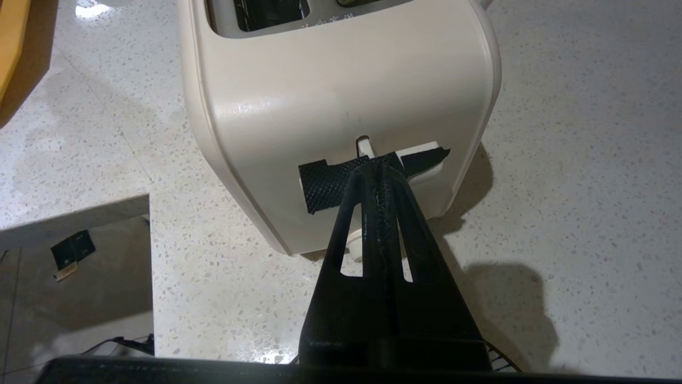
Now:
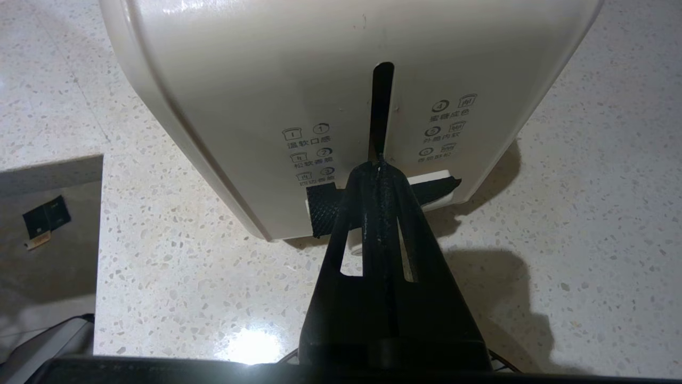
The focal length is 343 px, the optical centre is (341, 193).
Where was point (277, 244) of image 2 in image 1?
[295, 258]
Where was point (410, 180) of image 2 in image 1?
hidden
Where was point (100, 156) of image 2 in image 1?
[146, 195]
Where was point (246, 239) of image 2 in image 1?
[270, 255]
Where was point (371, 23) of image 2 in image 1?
[350, 120]
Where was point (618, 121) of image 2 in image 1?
[574, 136]
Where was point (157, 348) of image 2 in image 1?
[205, 348]
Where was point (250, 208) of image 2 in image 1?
[276, 232]
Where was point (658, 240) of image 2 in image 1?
[610, 235]
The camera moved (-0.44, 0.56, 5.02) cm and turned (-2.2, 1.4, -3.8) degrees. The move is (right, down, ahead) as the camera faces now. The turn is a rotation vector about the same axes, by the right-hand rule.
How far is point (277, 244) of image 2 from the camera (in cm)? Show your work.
Same point in image 1: (295, 258)
Lens distortion: small
With the camera's turn undone = (295, 258) rotated by (2.2, -1.4, 3.8) degrees = (283, 241)
Shift in x = 283 - 277 = 6 px, too small to triangulate
Depth by eye ≈ 21.8 cm
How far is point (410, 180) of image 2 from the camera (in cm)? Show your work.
Same point in image 1: hidden, so can't triangulate
Depth by eye ≈ 13.3 cm
